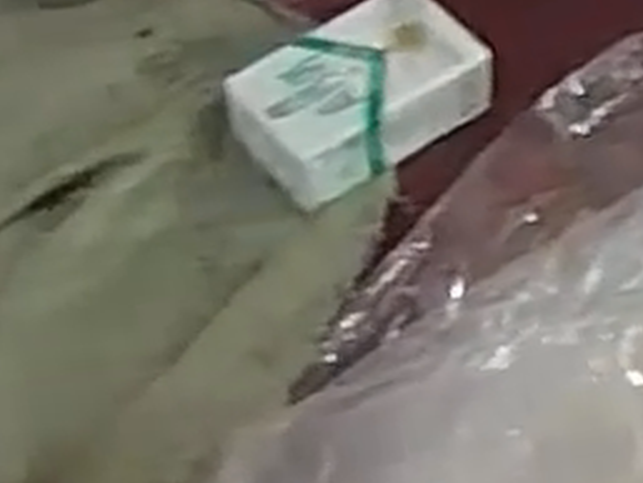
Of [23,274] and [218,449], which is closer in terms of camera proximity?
[218,449]

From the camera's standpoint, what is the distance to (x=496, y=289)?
0.61 m

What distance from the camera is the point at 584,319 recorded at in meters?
0.58

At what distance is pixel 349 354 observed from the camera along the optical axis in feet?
1.96

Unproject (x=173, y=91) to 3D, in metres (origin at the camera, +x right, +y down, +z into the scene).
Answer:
(-0.069, -0.070, 0.689)

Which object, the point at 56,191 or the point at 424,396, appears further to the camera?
the point at 56,191

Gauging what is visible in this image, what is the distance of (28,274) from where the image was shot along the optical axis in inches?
25.93

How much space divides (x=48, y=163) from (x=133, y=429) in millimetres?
153

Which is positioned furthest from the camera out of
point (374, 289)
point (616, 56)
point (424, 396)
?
point (616, 56)

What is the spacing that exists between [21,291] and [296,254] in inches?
4.86

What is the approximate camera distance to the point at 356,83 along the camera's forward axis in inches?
25.88

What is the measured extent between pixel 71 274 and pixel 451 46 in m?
0.20

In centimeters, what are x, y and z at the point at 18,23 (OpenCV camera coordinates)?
(-15.3, -11.0, 74.6)

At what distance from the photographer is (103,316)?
2.078 ft

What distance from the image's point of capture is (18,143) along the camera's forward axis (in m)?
0.68

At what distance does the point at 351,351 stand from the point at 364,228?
66mm

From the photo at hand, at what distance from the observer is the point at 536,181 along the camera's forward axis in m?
0.66

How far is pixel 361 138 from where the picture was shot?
0.65 meters

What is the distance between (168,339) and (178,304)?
0.062 feet

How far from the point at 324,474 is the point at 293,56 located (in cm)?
21.4

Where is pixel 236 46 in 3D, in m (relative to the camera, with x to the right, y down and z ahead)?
(-0.041, -0.095, 0.714)

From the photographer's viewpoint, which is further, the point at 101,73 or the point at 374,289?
the point at 101,73

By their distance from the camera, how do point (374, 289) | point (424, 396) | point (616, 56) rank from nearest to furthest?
point (424, 396) < point (374, 289) < point (616, 56)
